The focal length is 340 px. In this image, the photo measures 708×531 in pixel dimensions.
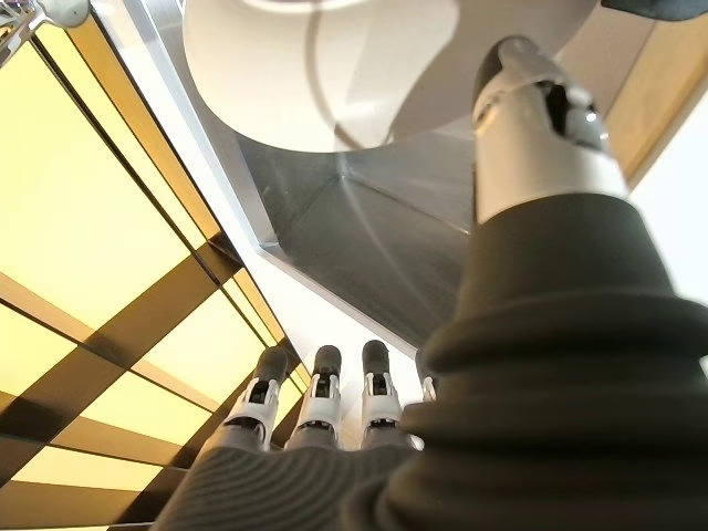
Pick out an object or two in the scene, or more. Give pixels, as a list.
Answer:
- white plate [321,65]

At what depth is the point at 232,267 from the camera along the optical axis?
0.661 m
